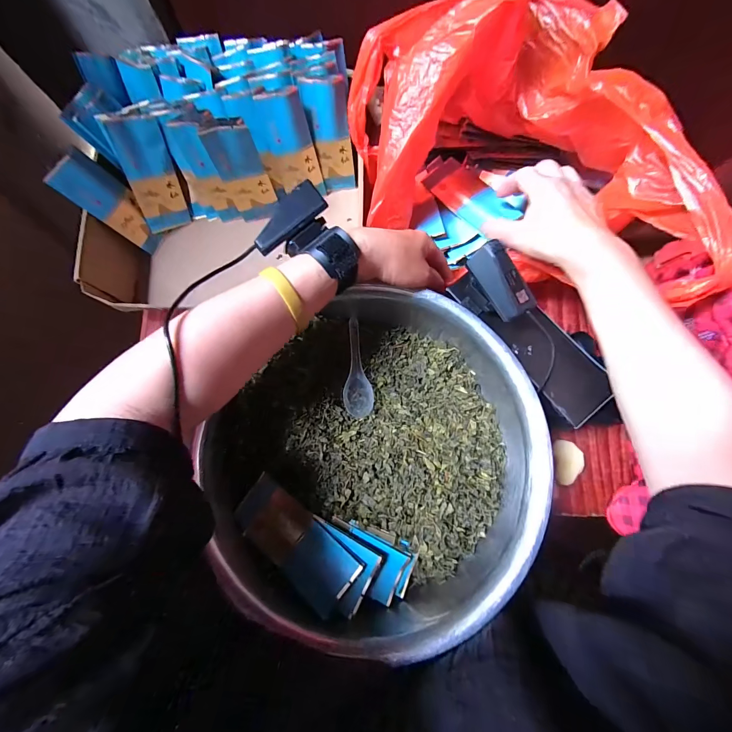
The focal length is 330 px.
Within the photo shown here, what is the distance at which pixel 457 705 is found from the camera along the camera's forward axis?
21.5 cm

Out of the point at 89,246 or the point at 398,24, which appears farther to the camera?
the point at 89,246

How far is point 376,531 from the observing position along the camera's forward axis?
0.322 metres

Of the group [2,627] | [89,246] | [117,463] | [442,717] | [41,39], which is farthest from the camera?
[41,39]

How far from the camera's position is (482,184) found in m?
0.412

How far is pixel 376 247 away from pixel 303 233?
0.064 m

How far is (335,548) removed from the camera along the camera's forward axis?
0.309m

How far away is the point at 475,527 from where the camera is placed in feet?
1.061

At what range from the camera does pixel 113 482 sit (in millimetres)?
179

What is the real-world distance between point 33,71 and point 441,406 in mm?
815

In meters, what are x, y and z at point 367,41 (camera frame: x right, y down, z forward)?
(0.001, -0.315, 0.321)

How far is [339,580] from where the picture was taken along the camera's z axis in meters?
0.298

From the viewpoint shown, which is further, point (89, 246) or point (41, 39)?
point (41, 39)

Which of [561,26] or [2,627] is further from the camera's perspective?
[561,26]

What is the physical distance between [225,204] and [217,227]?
0.050 metres

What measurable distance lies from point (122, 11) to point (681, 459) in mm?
788

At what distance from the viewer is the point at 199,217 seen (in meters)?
0.481

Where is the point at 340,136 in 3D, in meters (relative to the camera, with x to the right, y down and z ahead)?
(-0.033, -0.293, 0.424)

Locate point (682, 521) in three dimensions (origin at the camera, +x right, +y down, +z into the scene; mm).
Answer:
(207, 102, 216)

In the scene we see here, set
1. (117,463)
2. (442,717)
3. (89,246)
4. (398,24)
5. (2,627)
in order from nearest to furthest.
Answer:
(2,627) < (117,463) < (442,717) < (398,24) < (89,246)

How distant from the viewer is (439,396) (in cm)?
36.8

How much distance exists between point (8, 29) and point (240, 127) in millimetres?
479
